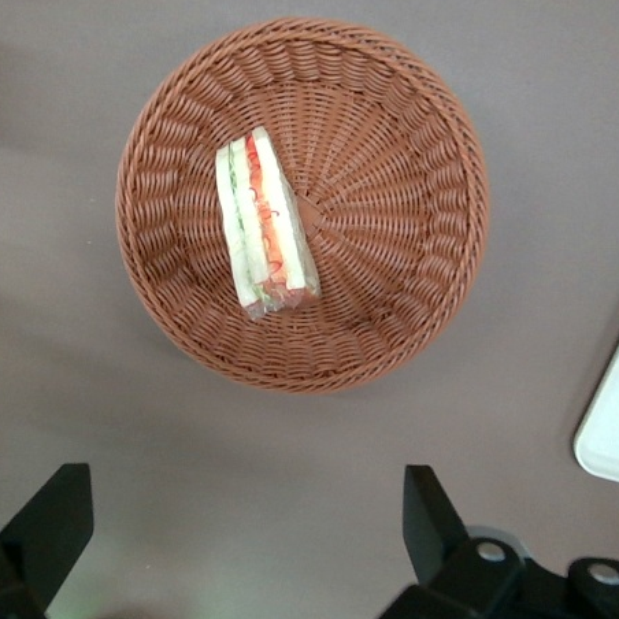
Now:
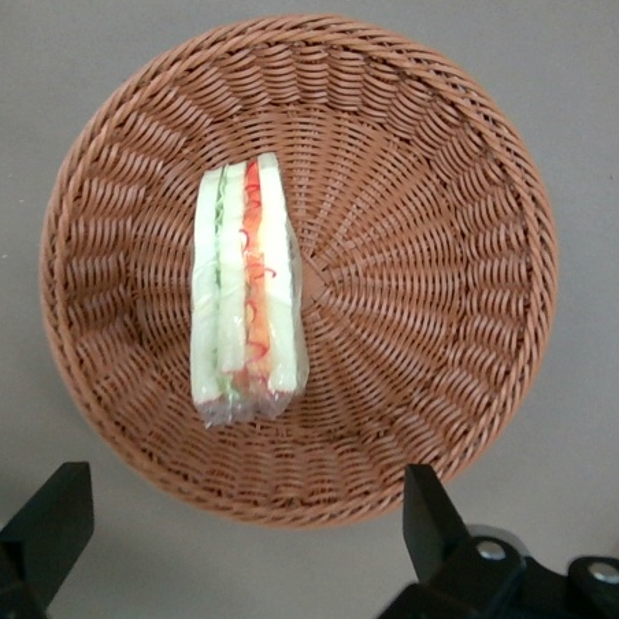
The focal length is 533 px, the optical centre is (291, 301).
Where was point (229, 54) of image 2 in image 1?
[215, 63]
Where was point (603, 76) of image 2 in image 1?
[506, 3]
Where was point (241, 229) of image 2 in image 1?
[250, 187]
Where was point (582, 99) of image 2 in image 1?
[493, 26]
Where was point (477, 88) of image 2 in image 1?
[398, 46]
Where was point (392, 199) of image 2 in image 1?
[357, 139]
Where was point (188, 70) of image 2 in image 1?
[189, 81]
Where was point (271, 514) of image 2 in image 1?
[314, 383]
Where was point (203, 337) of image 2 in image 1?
[239, 264]
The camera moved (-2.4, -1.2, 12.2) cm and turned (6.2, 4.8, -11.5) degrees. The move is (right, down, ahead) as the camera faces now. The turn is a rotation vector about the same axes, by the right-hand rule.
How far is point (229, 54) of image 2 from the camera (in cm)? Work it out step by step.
Match in image 1: (215, 63)
Lens distortion: small
With the camera's turn undone = (215, 63) rotated by (-6.2, -4.8, 11.5) degrees = (215, 112)
Parallax in y = 112 - 54 = 58 px
Pixels from centre = 112 - 301 = -189 px
Depth = (focal length * move down - pixels from centre * move ahead) / parallax = (533 * (-1.2) - (-189) * 12.2) / 58 = (-639.6 - (-2305.8)) / 58 = 1666.2 / 58 = 28.7 cm
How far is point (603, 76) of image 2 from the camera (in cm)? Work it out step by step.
Match in image 1: (506, 3)
Lens distortion: small
With the camera's turn undone = (506, 3) rotated by (-6.2, -4.8, 11.5) degrees = (492, 122)
Parallax in x = 492 - 603 = -111 px
Pixels from centre = 492 - 291 = 201 px
Depth = (focal length * move right - pixels from centre * move ahead) / parallax = (533 * (-2.4) - 201 * 12.2) / (-111) = (-1279.2 - 2452.2) / (-111) = -3731.4 / (-111) = 33.6 cm
